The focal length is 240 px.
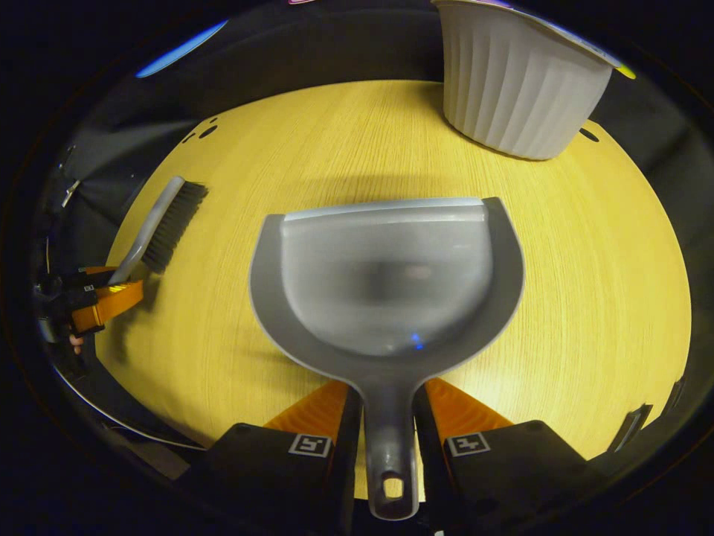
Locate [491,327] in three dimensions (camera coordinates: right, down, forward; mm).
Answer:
(84, 42, 128)

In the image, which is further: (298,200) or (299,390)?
(298,200)

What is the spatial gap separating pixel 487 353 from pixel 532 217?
154 mm

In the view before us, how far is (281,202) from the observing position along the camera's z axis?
0.765 feet

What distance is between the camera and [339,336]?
164 millimetres

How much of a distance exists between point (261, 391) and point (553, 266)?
287 mm

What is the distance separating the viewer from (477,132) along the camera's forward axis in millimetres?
204

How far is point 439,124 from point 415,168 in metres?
0.112

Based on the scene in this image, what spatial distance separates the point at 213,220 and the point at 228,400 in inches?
8.78

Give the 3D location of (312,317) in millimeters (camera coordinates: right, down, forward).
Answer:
(-34, 42, 173)

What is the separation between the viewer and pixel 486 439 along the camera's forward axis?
0.187ft

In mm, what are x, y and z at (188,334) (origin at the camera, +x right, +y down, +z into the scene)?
(-183, 77, 197)

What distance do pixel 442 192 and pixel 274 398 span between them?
0.259 metres

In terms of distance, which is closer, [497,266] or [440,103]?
[497,266]

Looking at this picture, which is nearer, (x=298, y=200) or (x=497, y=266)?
(x=497, y=266)

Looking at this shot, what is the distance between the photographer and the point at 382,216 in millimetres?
180

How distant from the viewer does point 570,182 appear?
0.185 m

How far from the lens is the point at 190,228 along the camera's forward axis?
0.251 metres

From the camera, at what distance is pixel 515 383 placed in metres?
0.134

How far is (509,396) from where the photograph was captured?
131mm

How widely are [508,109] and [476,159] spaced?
0.081 metres
